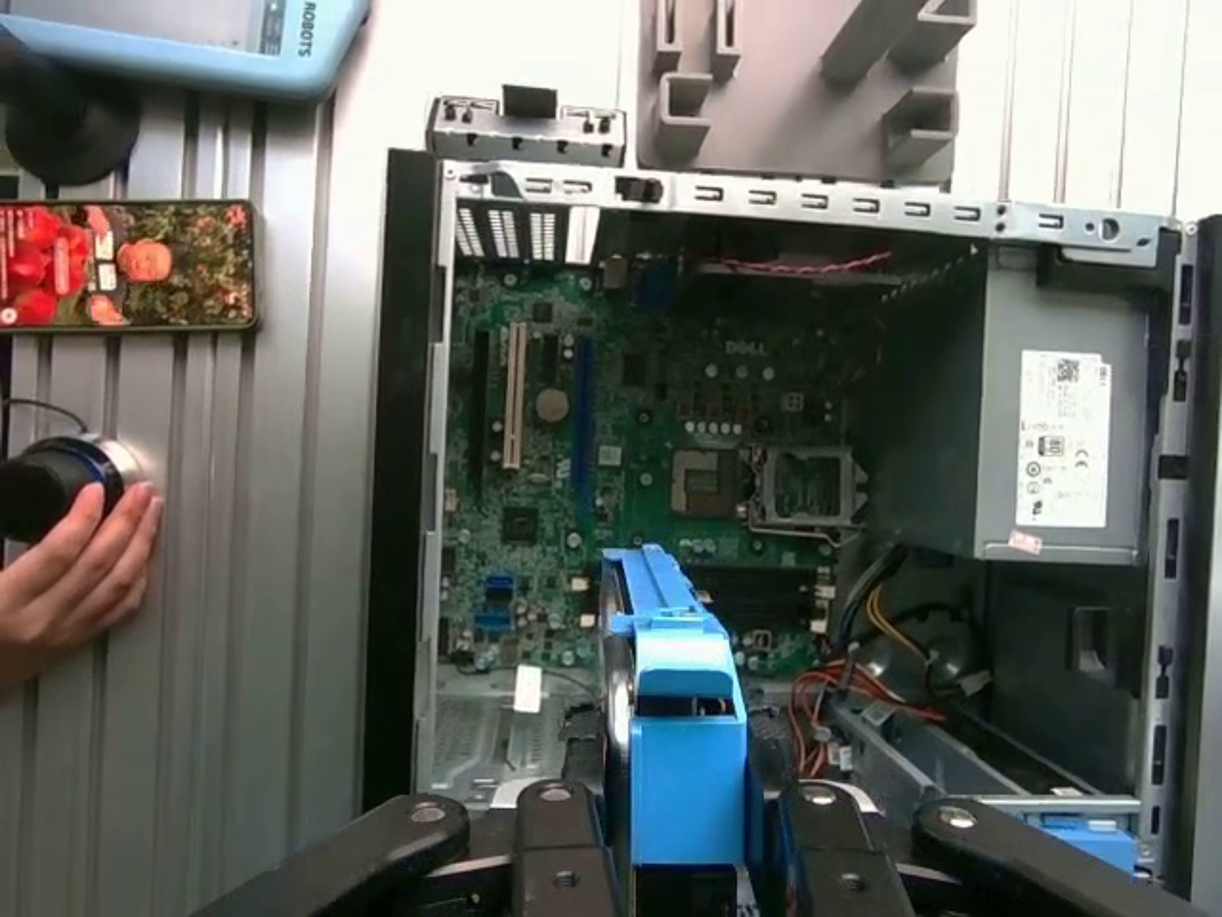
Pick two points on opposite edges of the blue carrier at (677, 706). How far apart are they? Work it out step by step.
Real span ≈ 2.1 cm
Endpoints: (632, 711), (742, 699)
Apparent span = sqrt((742 - 632)^2 + (711 - 699)^2) = 111 px
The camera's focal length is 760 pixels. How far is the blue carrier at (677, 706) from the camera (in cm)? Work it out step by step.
Depth = focal length * real span / apparent span = 760 * 2.1 / 111 = 14.4 cm
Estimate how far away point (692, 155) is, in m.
0.47
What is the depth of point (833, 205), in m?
0.31
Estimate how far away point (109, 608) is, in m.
0.43
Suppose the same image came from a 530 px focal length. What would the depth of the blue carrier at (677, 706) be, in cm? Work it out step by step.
Depth = focal length * real span / apparent span = 530 * 2.1 / 111 = 10.0 cm
